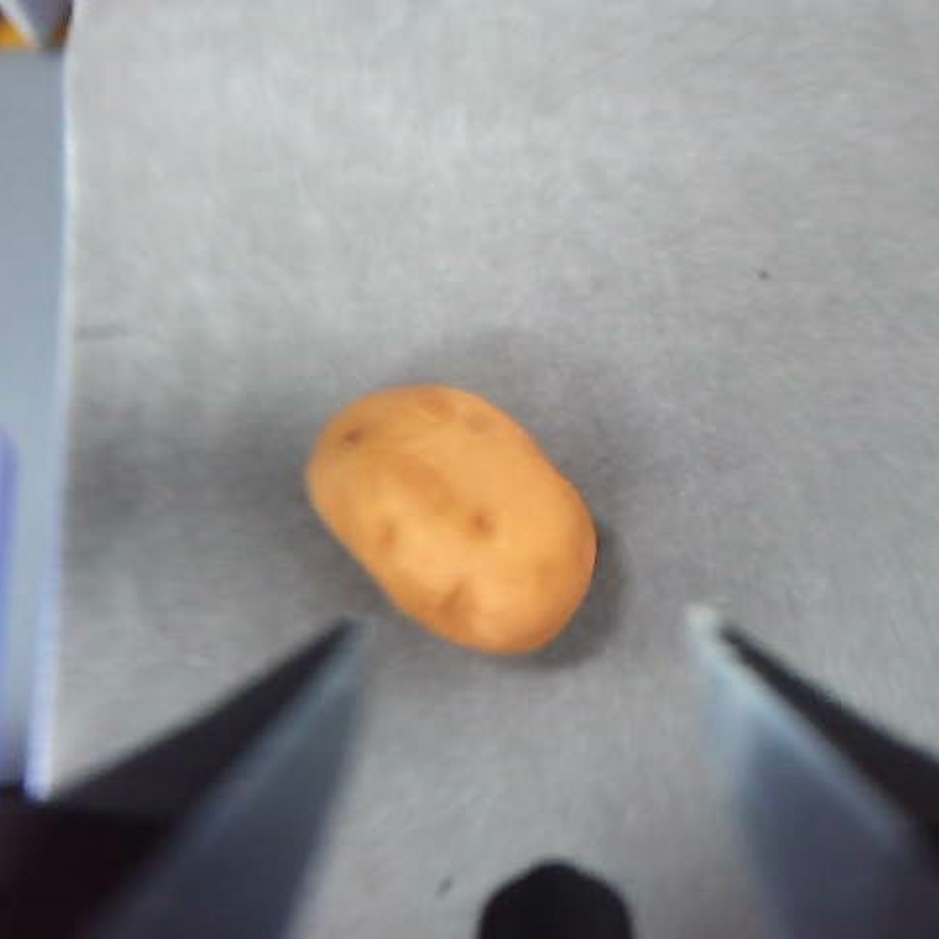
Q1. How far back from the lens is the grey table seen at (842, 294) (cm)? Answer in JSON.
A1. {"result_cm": 31.9}

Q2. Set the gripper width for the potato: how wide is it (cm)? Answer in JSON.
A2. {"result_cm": 5.8}

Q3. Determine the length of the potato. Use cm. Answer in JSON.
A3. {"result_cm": 8.7}

